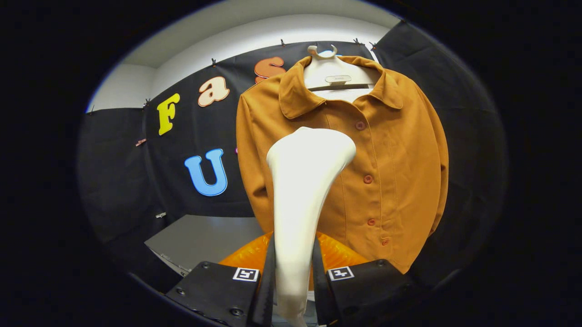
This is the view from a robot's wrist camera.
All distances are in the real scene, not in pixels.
How long would a straight line from the spot at pixel (263, 144) to the spot at pixel (365, 113) be?
My estimate is 190mm.
Need to know the nearer one: the spot at pixel (219, 80) or the spot at pixel (263, 144).
The spot at pixel (263, 144) is the nearer one.
quick check: the spot at pixel (282, 234) or the spot at pixel (363, 139) closer to cam?
The closer one is the spot at pixel (282, 234).
